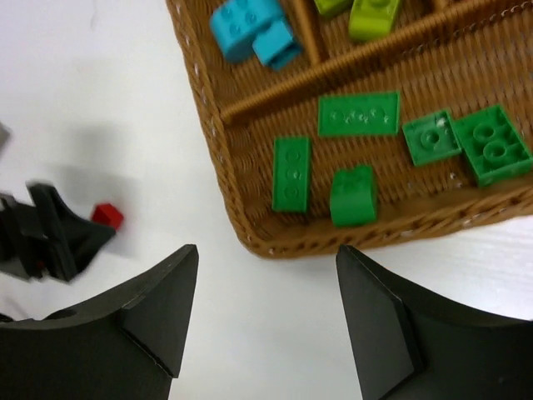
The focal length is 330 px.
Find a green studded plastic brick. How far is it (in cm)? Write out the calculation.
Position in the image: (291, 150)
Edges: (290, 210), (292, 137)
Span in pixels = sqrt((292 - 290)^2 + (210 - 137)^2) = 73 px
Actual span: about 6.4 cm
Depth = focal length * actual span / span in pixels = 330 * 6.4 / 73 = 28.9 cm
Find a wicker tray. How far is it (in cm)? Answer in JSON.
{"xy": [458, 56], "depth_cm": 24.0}
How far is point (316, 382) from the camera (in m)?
0.323
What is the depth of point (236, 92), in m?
0.310
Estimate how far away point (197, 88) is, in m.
0.271
